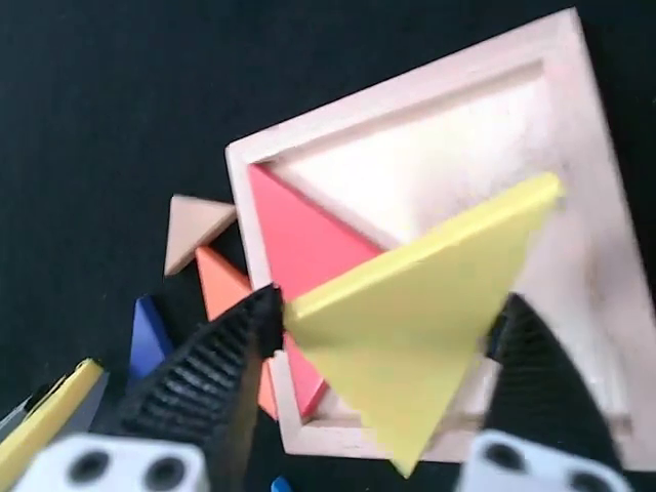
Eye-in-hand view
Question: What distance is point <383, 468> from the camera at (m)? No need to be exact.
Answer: 0.17

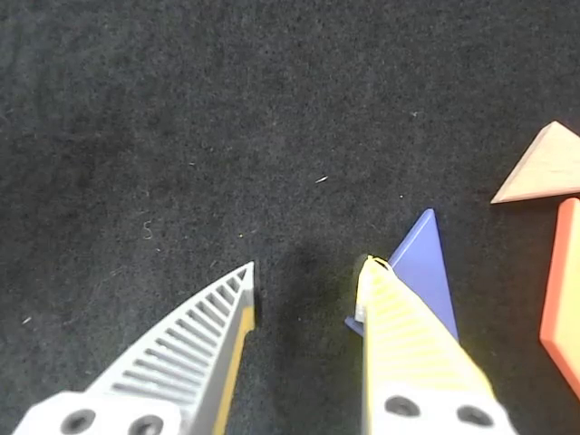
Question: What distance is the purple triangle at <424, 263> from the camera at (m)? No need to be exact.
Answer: 0.14

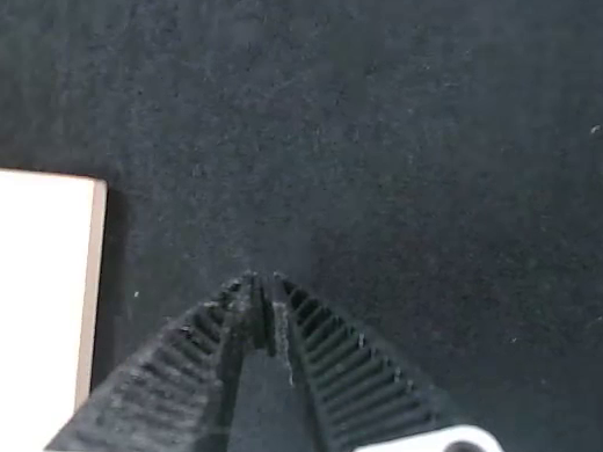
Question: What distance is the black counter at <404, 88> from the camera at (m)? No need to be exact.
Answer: 0.14

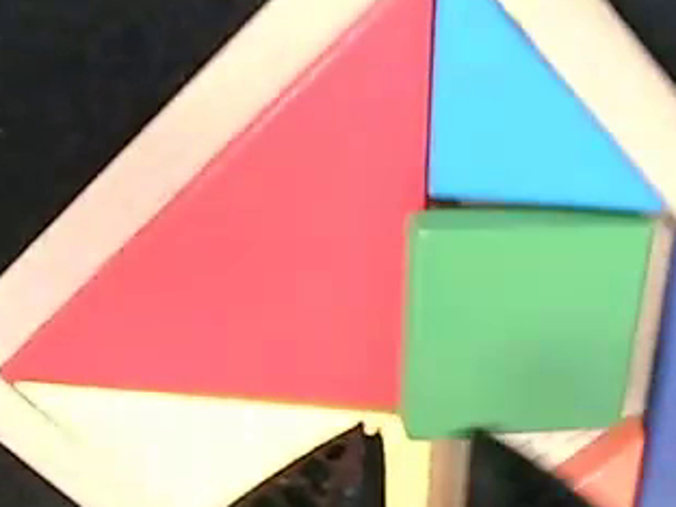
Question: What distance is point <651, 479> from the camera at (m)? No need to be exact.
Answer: 0.16

